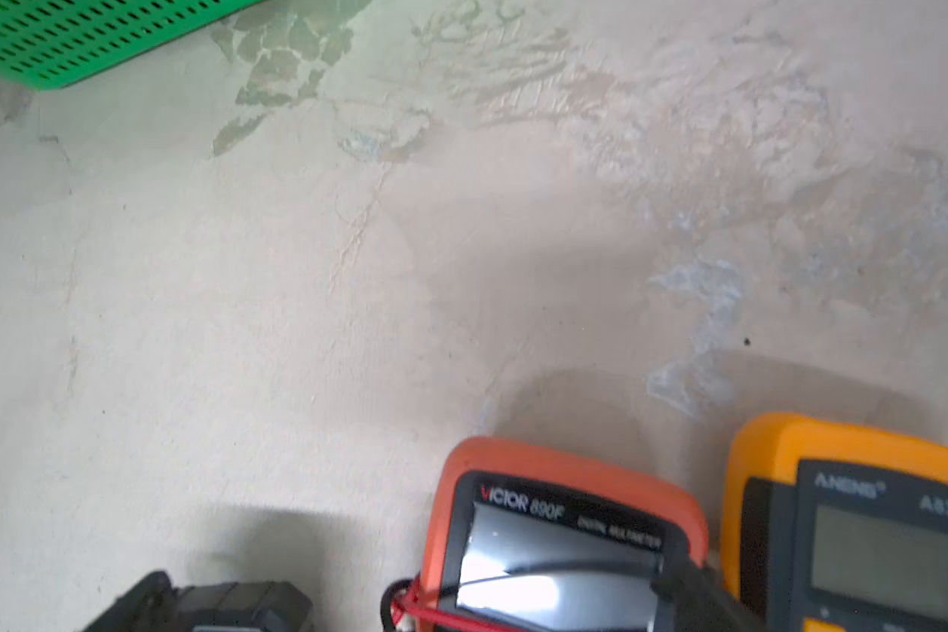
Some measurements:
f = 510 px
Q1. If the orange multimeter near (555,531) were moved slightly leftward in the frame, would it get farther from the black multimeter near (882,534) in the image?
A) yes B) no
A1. A)

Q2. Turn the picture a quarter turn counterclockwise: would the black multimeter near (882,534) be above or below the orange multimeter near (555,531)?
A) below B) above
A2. B)

